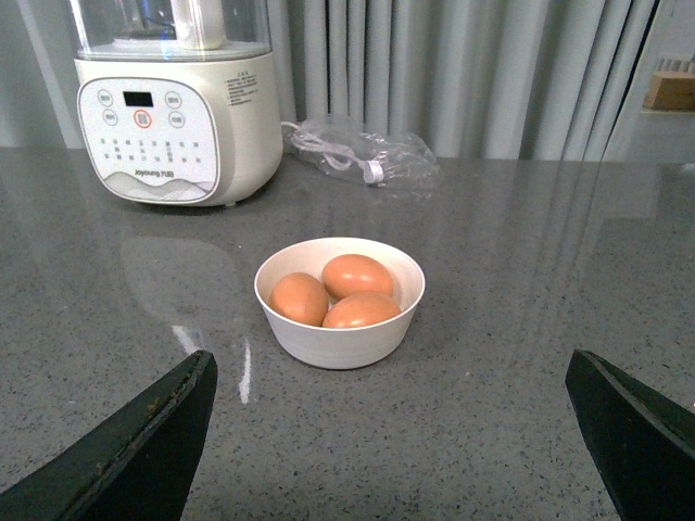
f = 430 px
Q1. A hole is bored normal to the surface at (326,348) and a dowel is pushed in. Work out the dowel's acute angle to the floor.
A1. 16 deg

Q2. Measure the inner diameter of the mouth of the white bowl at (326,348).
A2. 10.9 cm

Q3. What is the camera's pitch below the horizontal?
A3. 30 deg

